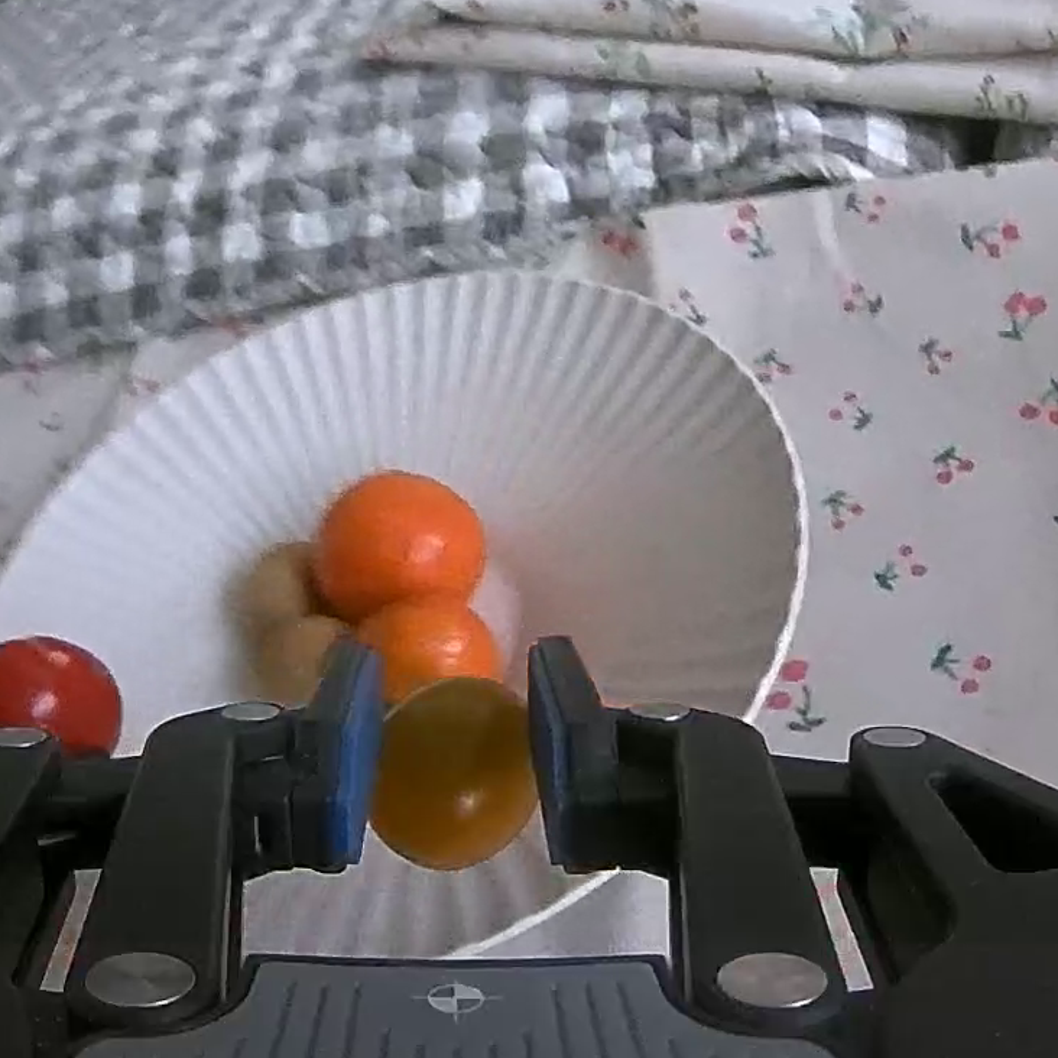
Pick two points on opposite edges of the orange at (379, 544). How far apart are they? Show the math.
Physical size ≈ 4.2 cm
Opposite edges: (314, 559), (480, 523)
Size in pixels = √((480 − 314)² + (559 − 523)²) = 170 px
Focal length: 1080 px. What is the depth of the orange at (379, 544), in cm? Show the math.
Distance from the camera = focal length × physical size ÷ size in pixels = 1080 × 4.2 ÷ 170 = 26.7 cm
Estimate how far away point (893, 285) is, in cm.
30.1
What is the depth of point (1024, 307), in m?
0.276
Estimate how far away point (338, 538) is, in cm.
26.3
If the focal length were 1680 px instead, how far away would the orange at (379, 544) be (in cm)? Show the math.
Distance from the camera = focal length × physical size ÷ size in pixels = 1680 × 4.2 ÷ 170 = 41.5 cm
